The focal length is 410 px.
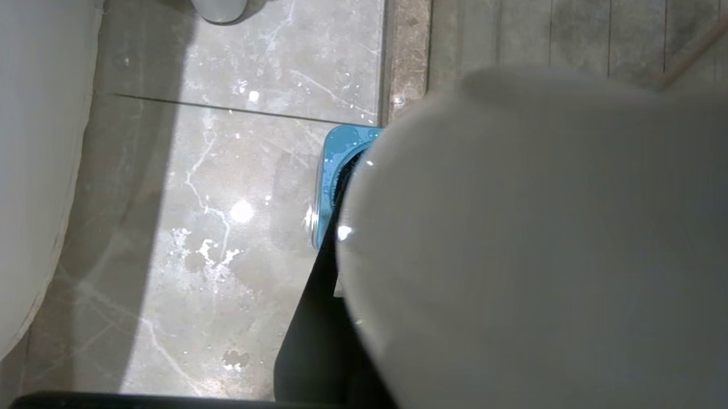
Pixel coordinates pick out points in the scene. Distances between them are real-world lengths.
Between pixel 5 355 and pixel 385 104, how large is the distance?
458 mm

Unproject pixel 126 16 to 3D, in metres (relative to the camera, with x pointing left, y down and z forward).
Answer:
(0.258, -0.203, 0.432)

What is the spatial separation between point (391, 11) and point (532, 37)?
18.2cm

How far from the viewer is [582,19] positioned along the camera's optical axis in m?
0.514

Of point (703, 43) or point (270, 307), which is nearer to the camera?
point (270, 307)

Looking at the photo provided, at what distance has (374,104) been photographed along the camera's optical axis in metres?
0.480

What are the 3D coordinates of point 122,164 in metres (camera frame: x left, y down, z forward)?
(0.253, -0.042, 0.424)

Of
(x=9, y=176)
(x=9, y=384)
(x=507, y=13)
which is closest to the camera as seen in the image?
(x=9, y=176)

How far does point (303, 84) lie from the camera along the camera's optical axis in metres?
0.466

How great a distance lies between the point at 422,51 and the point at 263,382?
0.396 m

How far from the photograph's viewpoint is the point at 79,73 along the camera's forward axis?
40.1 centimetres

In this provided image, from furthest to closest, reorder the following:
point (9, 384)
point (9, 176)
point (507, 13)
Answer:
point (507, 13)
point (9, 384)
point (9, 176)

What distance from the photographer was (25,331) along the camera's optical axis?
399 mm

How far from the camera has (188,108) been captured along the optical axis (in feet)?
1.443

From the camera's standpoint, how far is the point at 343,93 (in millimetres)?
474

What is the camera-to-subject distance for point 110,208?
1.379 ft

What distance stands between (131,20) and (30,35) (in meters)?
0.118

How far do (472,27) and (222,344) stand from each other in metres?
0.454

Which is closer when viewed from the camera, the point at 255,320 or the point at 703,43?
the point at 255,320

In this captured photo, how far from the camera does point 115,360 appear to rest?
1.359 ft

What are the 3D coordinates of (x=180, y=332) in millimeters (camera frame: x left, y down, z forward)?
(193, 134, 428)

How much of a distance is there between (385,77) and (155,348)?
384mm
